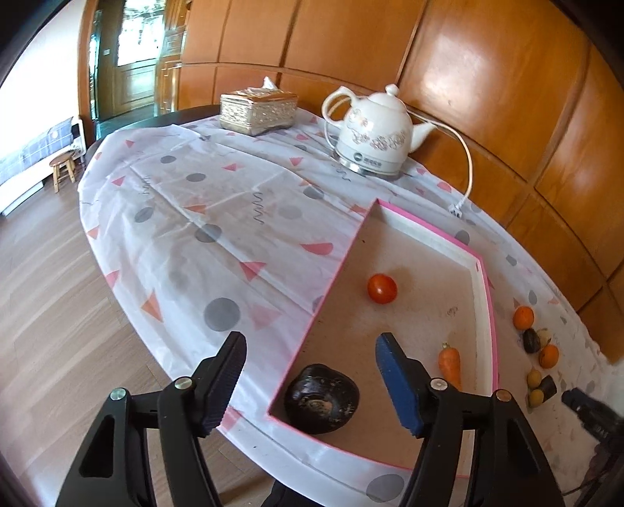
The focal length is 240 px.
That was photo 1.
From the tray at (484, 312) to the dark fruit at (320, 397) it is 23.0 cm.
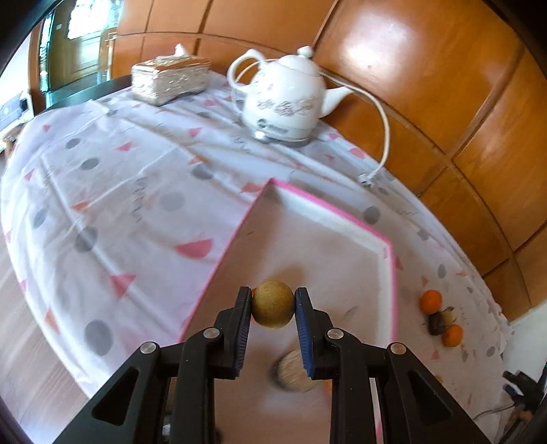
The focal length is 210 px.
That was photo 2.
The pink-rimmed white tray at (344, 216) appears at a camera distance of 25.8 cm.
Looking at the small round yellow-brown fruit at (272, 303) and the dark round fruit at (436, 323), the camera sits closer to the small round yellow-brown fruit.
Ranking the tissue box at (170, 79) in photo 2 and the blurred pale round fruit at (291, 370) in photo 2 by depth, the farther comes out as the tissue box.
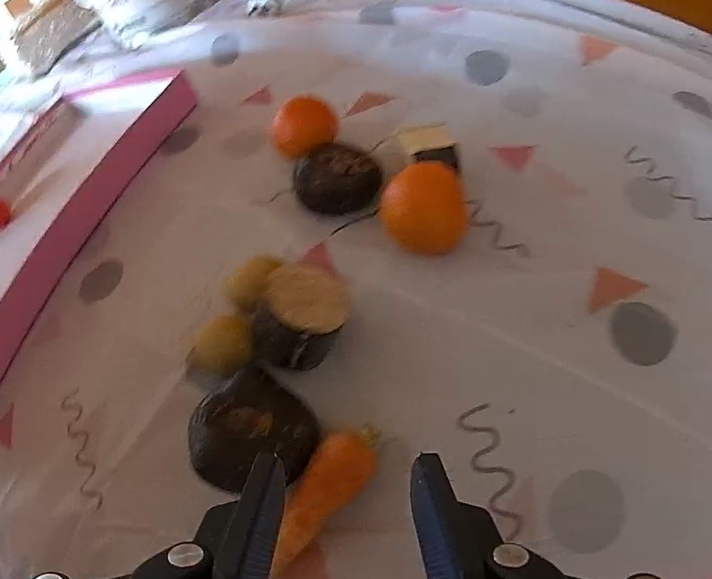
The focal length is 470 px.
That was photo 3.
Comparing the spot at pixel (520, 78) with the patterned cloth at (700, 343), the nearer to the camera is the patterned cloth at (700, 343).
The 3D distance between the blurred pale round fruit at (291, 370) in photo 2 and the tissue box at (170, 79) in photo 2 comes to 53.2 cm.
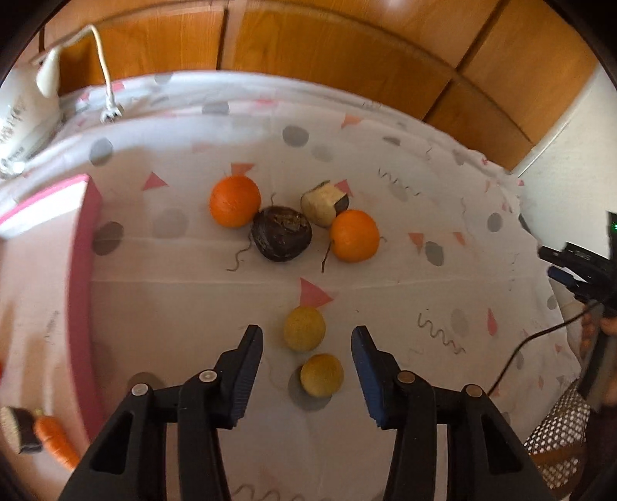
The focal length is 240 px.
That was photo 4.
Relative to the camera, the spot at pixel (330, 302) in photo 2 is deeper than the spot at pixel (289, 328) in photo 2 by 3.0 cm.
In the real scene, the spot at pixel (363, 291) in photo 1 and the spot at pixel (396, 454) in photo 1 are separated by 15.7 cm, point to point.
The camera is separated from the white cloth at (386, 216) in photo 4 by 23.3 cm.
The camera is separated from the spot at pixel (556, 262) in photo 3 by 20.1 cm.
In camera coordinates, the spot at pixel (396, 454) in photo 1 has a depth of 13.6 cm.
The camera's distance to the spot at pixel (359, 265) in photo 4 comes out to 19.3 cm.
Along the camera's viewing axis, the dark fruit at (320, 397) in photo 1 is 13.3 cm out.
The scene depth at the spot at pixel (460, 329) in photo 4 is 19.5 cm.
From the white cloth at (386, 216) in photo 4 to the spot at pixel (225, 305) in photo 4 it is 17.9 cm.
